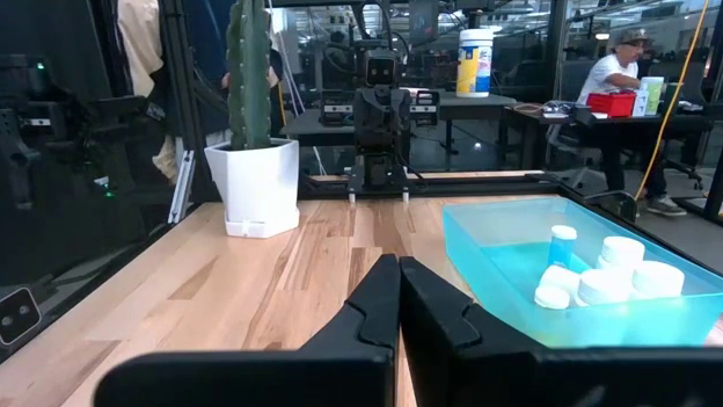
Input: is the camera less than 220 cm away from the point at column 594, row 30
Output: no
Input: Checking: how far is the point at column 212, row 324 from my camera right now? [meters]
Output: about 0.404 m
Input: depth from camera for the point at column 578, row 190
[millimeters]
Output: about 745 mm
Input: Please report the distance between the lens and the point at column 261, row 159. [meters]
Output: about 0.575 m
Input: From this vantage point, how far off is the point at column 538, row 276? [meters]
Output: about 0.470 m
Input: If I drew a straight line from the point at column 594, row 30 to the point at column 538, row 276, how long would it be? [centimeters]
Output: about 378.7 cm
